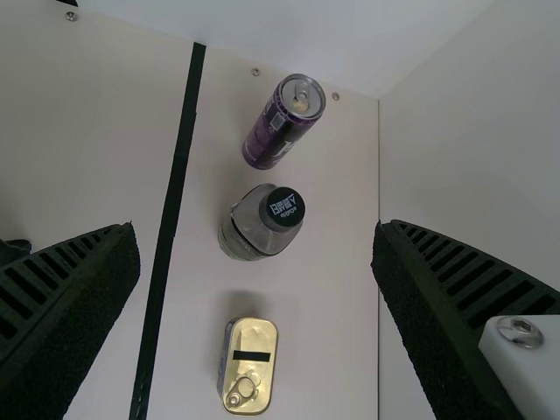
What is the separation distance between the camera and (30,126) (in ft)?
1.324

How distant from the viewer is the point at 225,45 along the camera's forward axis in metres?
0.512

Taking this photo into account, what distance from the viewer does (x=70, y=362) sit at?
7.2 centimetres

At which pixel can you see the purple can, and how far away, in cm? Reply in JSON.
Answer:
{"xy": [278, 131], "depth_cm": 38.7}

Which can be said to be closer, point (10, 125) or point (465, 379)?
point (465, 379)

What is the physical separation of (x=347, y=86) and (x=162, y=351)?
1.592 feet

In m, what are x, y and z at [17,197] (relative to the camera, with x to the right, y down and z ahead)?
(-0.295, -0.014, 0.381)

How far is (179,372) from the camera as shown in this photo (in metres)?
0.395

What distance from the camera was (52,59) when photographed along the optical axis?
0.431 metres

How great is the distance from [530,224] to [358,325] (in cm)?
25.6

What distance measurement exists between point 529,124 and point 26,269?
419mm

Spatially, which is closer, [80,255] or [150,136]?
[80,255]

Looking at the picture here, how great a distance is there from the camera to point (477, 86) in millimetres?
411

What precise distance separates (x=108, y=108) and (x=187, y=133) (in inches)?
4.08

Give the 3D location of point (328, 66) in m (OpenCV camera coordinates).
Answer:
(0.075, -0.225, 0.540)

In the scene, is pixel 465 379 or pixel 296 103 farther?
pixel 296 103

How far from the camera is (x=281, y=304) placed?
45.6 cm

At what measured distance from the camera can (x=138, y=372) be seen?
0.380 m
